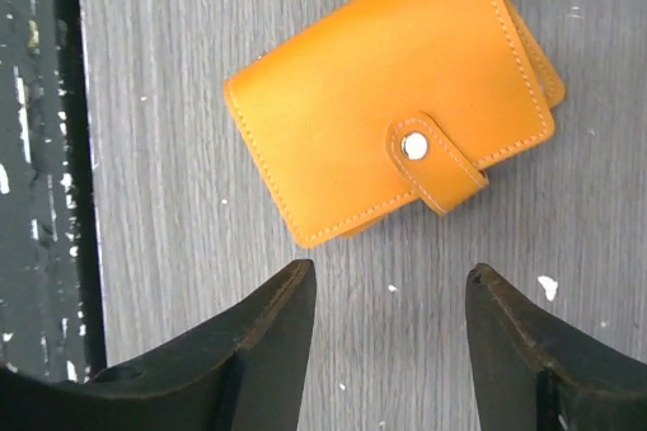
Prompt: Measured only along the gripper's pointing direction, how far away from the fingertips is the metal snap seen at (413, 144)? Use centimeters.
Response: 5.9 cm

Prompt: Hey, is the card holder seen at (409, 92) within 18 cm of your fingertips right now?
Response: yes

